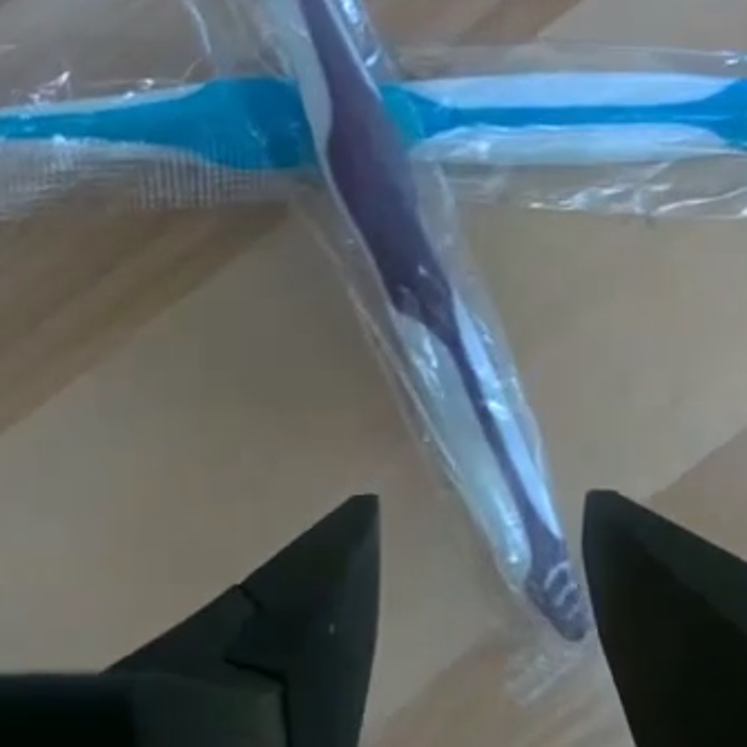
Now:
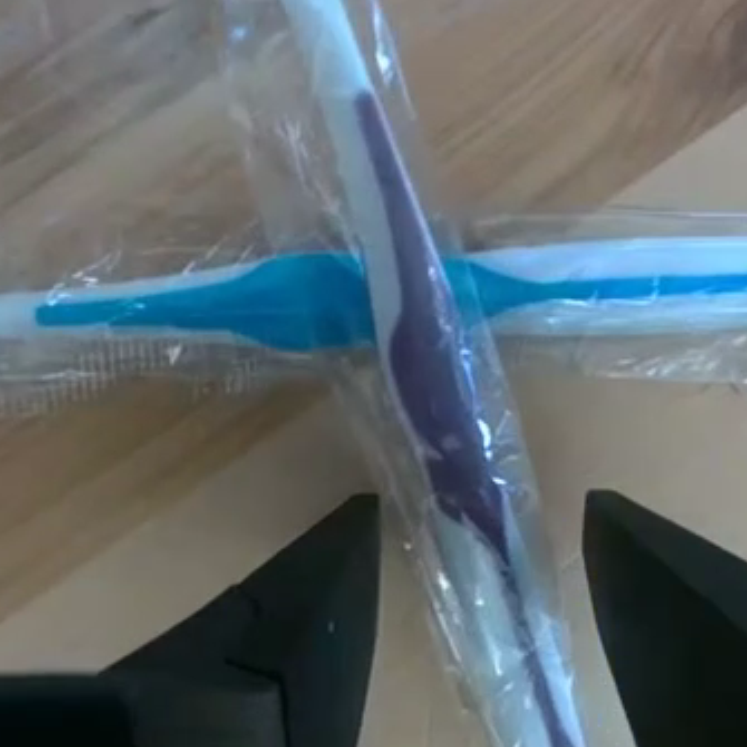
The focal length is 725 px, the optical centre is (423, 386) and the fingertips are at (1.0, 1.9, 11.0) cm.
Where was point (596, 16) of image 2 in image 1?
out of view
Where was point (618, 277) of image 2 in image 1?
[540, 106]
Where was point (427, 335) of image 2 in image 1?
[365, 149]
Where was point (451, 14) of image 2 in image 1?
out of view
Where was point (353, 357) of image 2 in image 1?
[305, 178]
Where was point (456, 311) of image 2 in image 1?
[392, 133]
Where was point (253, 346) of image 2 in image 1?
[205, 164]
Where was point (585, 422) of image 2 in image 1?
[515, 250]
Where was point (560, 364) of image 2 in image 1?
[489, 193]
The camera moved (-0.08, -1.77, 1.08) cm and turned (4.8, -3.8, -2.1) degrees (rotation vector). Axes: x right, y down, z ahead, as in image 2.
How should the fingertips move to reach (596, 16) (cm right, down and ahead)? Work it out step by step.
Match in image 1: out of view, so can't triangulate
Depth by eye: about 10.0 cm
Right of the camera = (x - centre x) * depth / focal length = (596 - 423) * 10.0 / 725 = 2.4 cm
Down from the camera = (y - centre y) * depth / focal length = (16 - 386) * 10.0 / 725 = -5.1 cm
Offset = (right, down, depth) - fingertips = (2.4, -5.1, 10.0) - (1.0, 1.9, 11.0) = (1.4, -7.0, -1.0) cm
Would the fingertips close on that exact spot? no
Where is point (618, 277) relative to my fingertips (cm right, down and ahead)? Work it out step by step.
Match in image 1: (540, 106)
Lens distortion: small
Corrected for the turn = (540, 106) rotated by (-4.8, 3.8, 2.1) degrees = (595, 176)
Disparity in y = 176 - 277 = -101 px
Pixels from centre = 176 - 386 = -210 px
Depth = (focal length * move down - pixels from centre * move ahead) / disparity = (725 * (-1.77) - (-210) * 1.08) / (-101) = (-1283.25 - (-226.8)) / (-101) = -1056.45 / (-101) = 10.5 cm
Right of the camera = (x - centre x) * depth / focal length = (618 - 423) * 10.5 / 725 = 2.8 cm
Down from the camera = (y - centre y) * depth / focal length = (277 - 386) * 10.5 / 725 = -1.6 cm
Offset = (right, down, depth) - fingertips = (2.8, -1.6, 10.5) - (1.0, 1.9, 11.0) = (1.8, -3.5, -0.5) cm
Would the fingertips close on that exact spot? no
